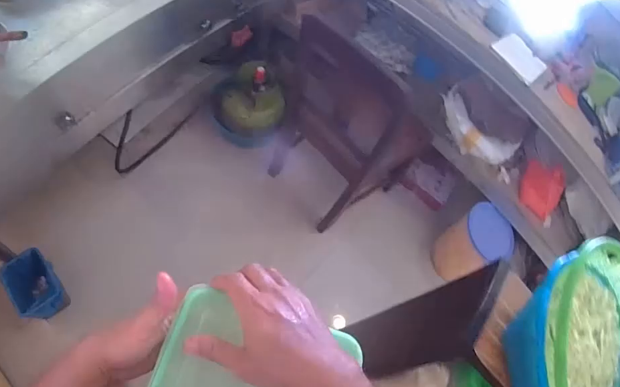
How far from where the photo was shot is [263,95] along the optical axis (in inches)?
60.71

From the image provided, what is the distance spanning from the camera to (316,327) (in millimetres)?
338

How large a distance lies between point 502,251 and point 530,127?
1.565 feet

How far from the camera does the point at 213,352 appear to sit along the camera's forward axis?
33.3 centimetres

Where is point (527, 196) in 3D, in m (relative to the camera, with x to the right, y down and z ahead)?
(0.856, -0.023, 1.448)

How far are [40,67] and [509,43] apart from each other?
1.36m

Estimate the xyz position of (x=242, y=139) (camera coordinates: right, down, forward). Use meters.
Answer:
(-0.264, -0.217, 1.636)

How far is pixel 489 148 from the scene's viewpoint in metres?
1.35

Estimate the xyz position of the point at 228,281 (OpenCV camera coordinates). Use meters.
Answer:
(-0.071, 0.078, 0.356)

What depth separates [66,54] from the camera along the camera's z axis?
83.3cm

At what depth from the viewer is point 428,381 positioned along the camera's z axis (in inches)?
25.93

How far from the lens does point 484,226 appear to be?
148.2 centimetres

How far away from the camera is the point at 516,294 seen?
536 millimetres

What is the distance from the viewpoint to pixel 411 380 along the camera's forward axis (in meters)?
0.67
